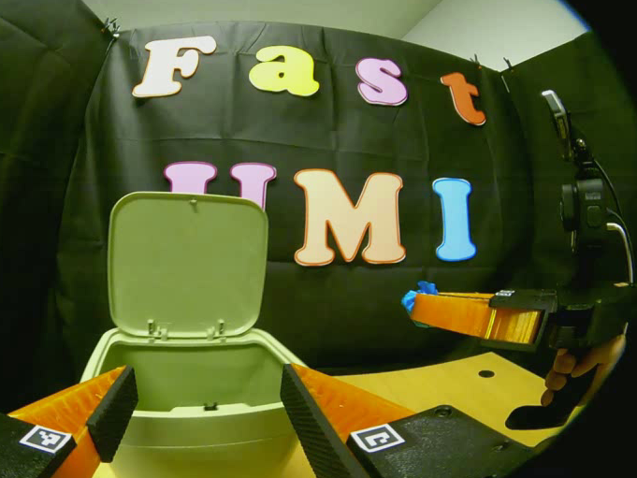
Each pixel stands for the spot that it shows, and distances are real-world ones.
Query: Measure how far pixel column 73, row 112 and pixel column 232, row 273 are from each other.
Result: 806 millimeters
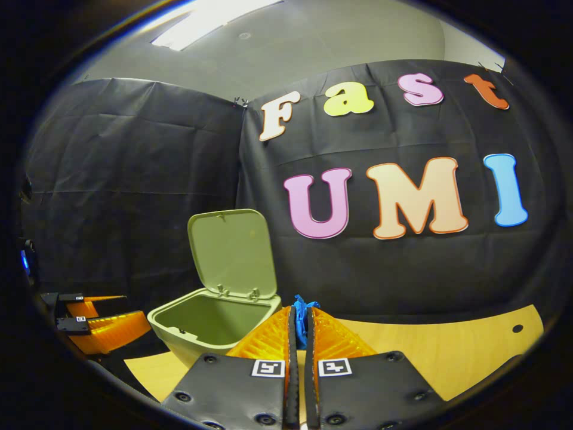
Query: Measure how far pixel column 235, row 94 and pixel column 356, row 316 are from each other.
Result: 2001 millimeters
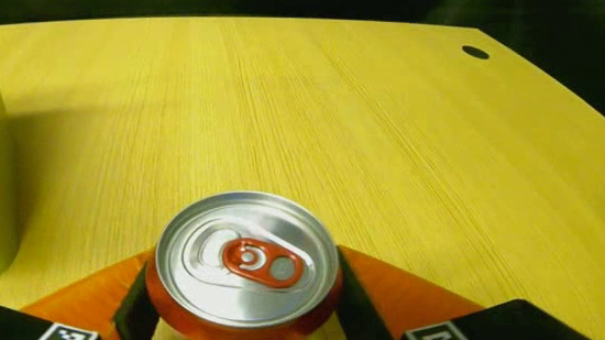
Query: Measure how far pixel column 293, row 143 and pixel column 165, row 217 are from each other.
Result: 128 millimeters
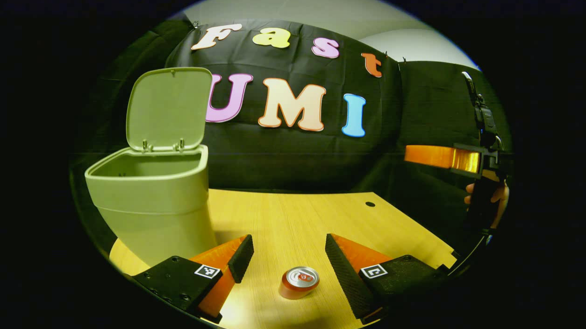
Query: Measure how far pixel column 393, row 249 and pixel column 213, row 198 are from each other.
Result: 659 millimeters
